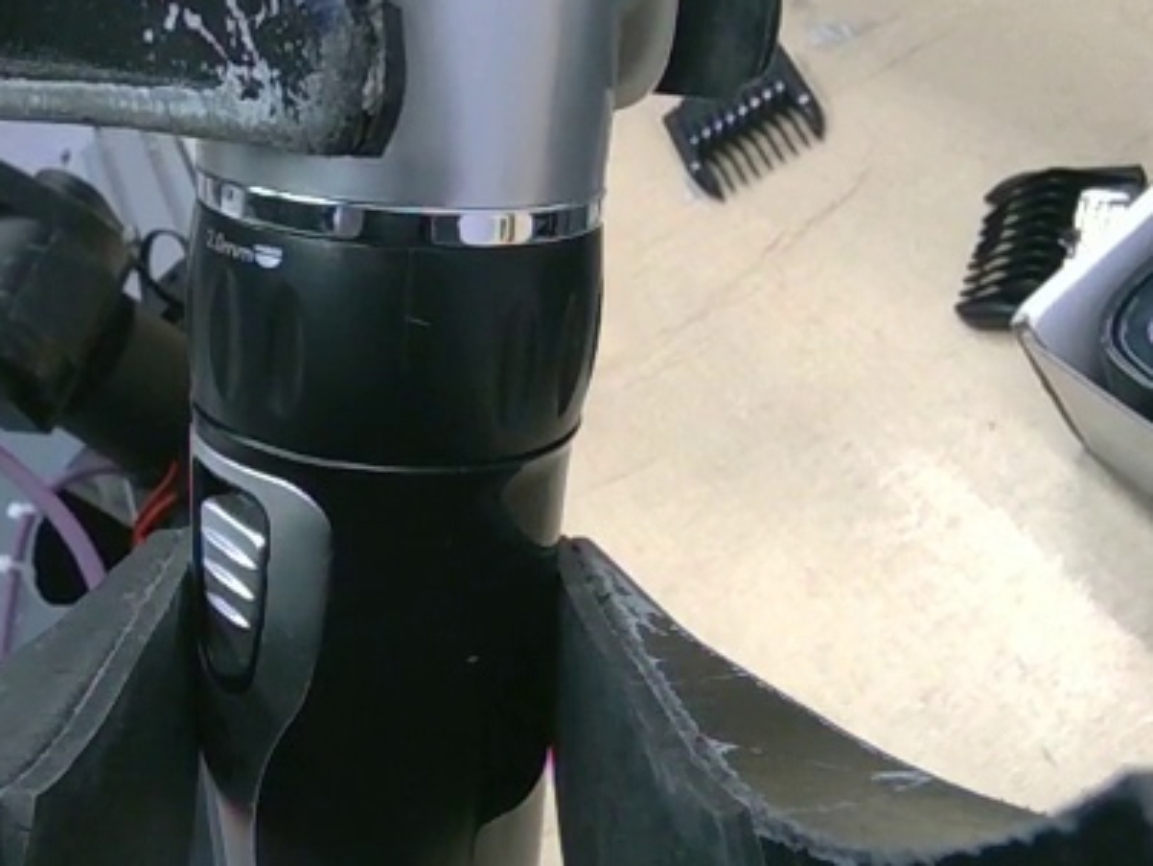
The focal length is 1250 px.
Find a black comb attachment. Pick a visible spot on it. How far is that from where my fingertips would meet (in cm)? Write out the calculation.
Where the fingertips would meet: at (383, 576), depth ~ 14.8 cm
Black comb attachment: at (737, 133), depth ~ 44.2 cm
Ahead = object depth - fingertip depth = 44.2 - 14.8 = 29.4 cm
Right of the fingertips ~ 12.1 cm
Down from the fingertips ~ -10.4 cm
Total distance = sqrt(ahead**2 + right**2 + down**2) = sqrt(29.4**2 + 12.1**2 + (-10.4)**2) = 33.5 cm
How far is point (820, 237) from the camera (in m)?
0.40
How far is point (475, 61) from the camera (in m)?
0.10
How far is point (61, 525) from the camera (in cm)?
55.4
